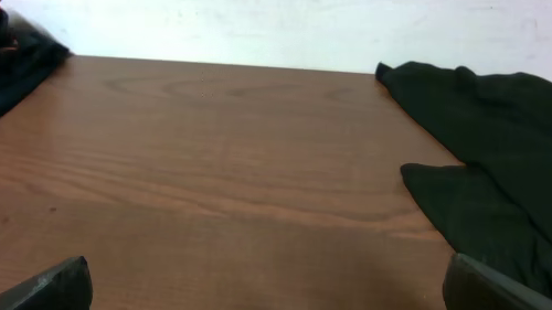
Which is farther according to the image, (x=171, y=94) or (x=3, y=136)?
(x=171, y=94)

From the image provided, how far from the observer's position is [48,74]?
1.812 feet

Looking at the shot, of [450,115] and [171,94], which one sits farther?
[171,94]

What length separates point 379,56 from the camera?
557mm

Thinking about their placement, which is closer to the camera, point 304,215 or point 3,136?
point 304,215

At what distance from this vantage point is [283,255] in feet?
0.940

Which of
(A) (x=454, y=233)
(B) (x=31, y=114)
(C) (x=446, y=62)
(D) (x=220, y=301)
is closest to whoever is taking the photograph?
(D) (x=220, y=301)

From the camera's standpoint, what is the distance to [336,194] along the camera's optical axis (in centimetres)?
34.7

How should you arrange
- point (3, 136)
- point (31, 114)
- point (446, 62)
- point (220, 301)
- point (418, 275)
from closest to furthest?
point (220, 301) < point (418, 275) < point (3, 136) < point (31, 114) < point (446, 62)

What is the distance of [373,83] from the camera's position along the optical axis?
553mm

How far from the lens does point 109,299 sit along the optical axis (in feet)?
0.821

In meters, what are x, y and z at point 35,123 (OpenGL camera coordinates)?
(-0.303, 0.040, -0.439)

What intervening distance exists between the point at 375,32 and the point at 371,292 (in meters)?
0.402

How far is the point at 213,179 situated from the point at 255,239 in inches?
3.56

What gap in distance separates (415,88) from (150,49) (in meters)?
0.430

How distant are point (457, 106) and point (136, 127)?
0.408m

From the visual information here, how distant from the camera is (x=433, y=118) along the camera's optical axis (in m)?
0.453

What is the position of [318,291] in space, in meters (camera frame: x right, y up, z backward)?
(0.031, -0.100, -0.262)

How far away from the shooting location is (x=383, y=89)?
1.757ft

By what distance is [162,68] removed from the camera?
582mm

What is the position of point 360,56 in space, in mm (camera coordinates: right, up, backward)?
(132, 154, -563)

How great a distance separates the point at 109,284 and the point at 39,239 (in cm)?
8.5

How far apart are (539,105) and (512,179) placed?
16.3cm
